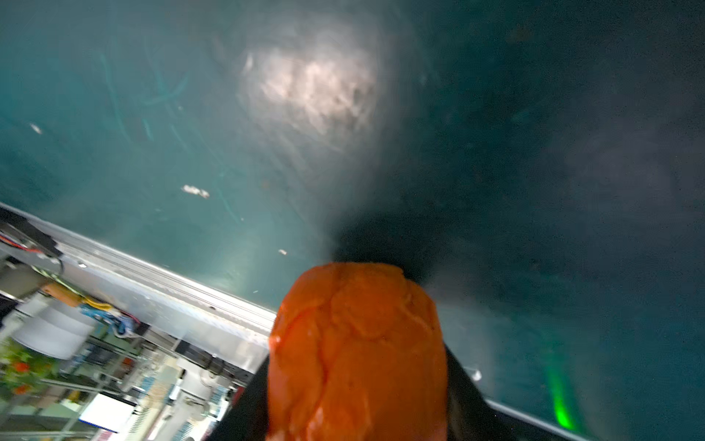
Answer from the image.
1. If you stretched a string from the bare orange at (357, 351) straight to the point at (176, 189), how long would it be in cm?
9.8 cm
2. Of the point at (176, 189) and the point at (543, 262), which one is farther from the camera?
the point at (176, 189)
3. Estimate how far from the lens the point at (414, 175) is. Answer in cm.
6.4 cm
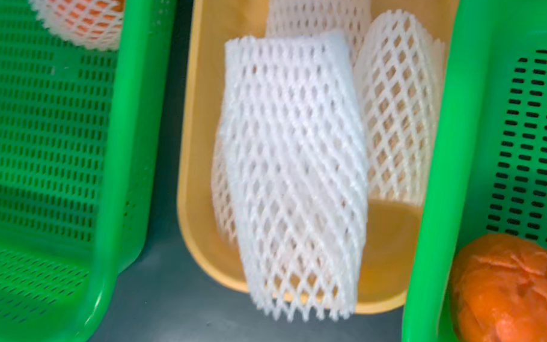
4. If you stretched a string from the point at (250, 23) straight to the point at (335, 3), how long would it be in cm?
7.1 cm
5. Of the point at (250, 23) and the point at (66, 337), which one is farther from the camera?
the point at (250, 23)
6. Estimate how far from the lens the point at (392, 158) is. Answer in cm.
21.2 cm
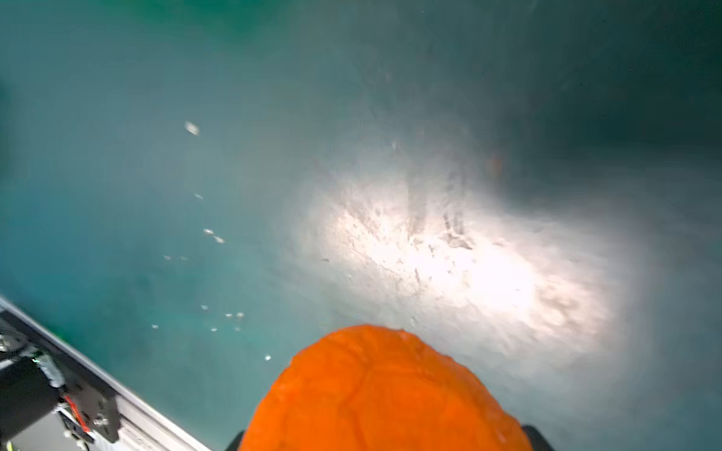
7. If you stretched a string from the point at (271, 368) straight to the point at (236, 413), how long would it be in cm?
7.0 cm
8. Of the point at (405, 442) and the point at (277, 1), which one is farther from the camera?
the point at (277, 1)
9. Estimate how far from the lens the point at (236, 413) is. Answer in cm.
31.2 cm
